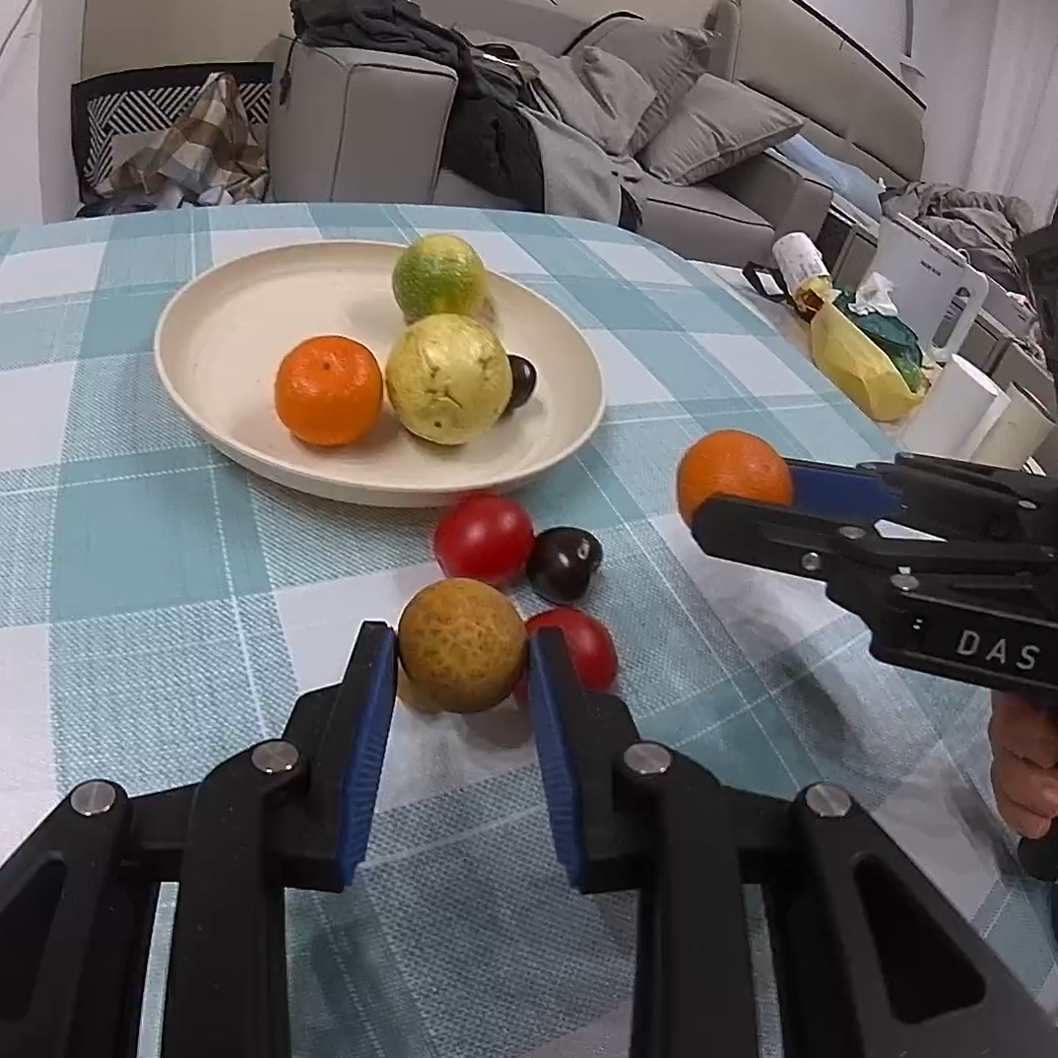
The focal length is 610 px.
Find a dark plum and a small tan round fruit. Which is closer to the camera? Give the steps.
Dark plum: at (562, 564), depth ≈ 19.0 cm
Small tan round fruit: at (462, 646), depth ≈ 11.6 cm
Comparison: 11.6 < 19.0
Answer: small tan round fruit
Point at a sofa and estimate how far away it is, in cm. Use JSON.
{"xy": [711, 217], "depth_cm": 121.9}
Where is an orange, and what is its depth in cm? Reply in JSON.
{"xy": [733, 476], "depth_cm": 17.0}
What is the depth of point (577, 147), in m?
1.01
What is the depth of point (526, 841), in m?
0.14
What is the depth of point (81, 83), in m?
0.99
